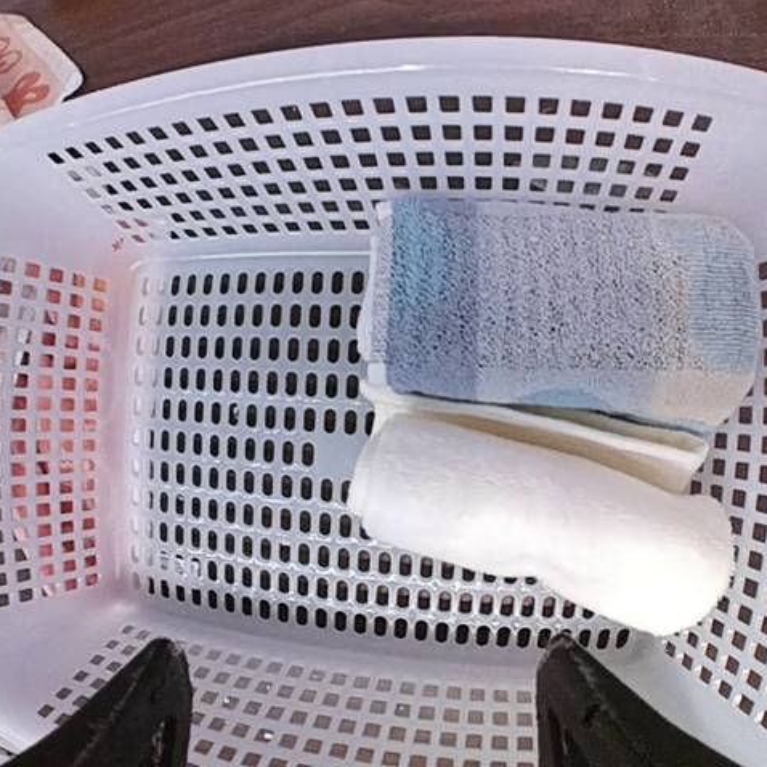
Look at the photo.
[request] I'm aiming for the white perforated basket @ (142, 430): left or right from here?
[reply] Left.
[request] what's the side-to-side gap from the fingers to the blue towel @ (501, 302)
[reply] 4.7 cm to the right.
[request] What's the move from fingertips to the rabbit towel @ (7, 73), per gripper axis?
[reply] 26.3 cm to the left / 17.5 cm up / 31.2 cm forward.
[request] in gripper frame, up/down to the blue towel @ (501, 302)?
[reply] 4.0 cm up.
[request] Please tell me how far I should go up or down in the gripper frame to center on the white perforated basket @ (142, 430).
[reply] 4.8 cm down.
